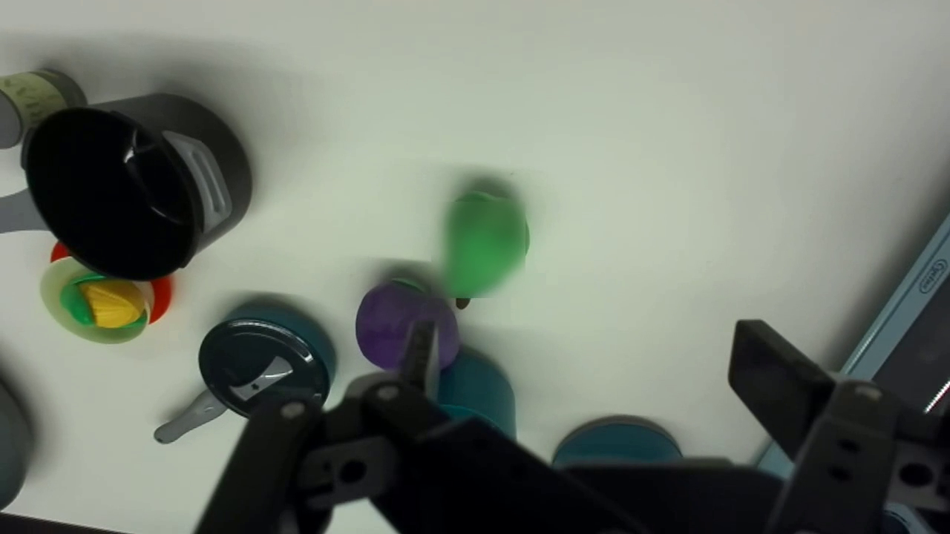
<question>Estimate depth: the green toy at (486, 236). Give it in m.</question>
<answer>About 0.367 m from the camera.</answer>
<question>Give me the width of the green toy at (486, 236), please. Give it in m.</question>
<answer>roughly 0.058 m</answer>
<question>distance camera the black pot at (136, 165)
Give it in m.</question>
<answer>Roughly 0.411 m from the viewpoint.</answer>
